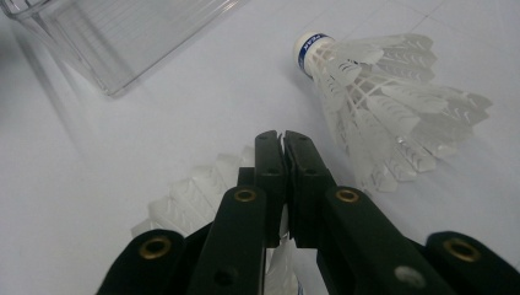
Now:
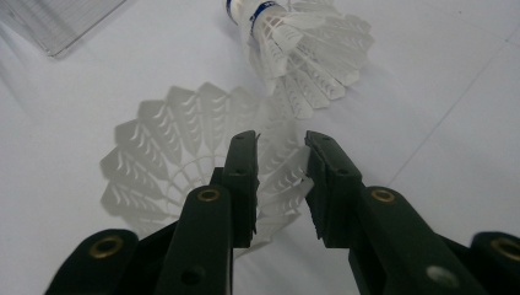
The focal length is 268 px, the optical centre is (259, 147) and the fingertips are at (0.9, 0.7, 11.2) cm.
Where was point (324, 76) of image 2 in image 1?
[410, 143]
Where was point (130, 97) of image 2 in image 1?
[187, 147]
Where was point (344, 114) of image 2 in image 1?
[433, 189]
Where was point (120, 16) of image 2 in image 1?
[180, 56]
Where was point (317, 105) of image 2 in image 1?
[401, 176]
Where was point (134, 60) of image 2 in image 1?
[192, 105]
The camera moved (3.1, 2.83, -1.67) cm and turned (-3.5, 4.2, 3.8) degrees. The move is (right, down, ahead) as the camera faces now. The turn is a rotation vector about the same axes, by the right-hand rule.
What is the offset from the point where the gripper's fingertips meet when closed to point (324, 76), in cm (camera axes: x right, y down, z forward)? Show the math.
Same point in image 1: (410, 143)
Lens distortion: small
Corrected for the turn = (410, 143) rotated by (3.5, -4.2, -3.8) degrees = (385, 118)
Shift in x = 385 − 324 = 61 px
Pixels from centre = 385 − 259 = 126 px
Depth = (focal length × move right − pixels from centre × move ahead) / shift = (268 × 3.1 − 126 × (-1.67)) / 61 = (830.8 − (-210.42)) / 61 = 1041.22 / 61 = 17.1 cm
Right of the camera = (x − centre x) × depth / focal length = (324 − 259) × 17.1 / 268 = 4.1 cm
Down from the camera = (y − centre y) × depth / focal length = (76 − 147) × 17.1 / 268 = -4.5 cm
From the fingertips = (right, down, depth) − fingertips = (4.1, -4.5, 17.1) − (0.9, 0.7, 11.2) = (3.2, -5.2, 5.9) cm
Would the fingertips close on that exact spot? no
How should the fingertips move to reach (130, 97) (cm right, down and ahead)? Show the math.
Same point in image 1: (187, 147)
Lens distortion: small
Corrected for the turn = (187, 147) rotated by (3.5, -4.2, -3.8) degrees = (165, 136)
Shift in y = 136 − 97 = 39 px
Pixels from centre = 136 − 147 = -11 px
Depth = (focal length × move down − pixels from centre × move ahead) / shift = (268 × 2.83 − (-11) × (-1.67)) / 39 = (758.44 − 18.37) / 39 = 740.07 / 39 = 19.0 cm
Right of the camera = (x − centre x) × depth / focal length = (130 − 259) × 19.0 / 268 = -9.1 cm
Down from the camera = (y − centre y) × depth / focal length = (97 − 147) × 19.0 / 268 = -3.5 cm
From the fingertips = (right, down, depth) − fingertips = (-9.1, -3.5, 19.0) − (0.9, 0.7, 11.2) = (-10.0, -4.2, 7.8) cm
Would the fingertips close on that exact spot? no
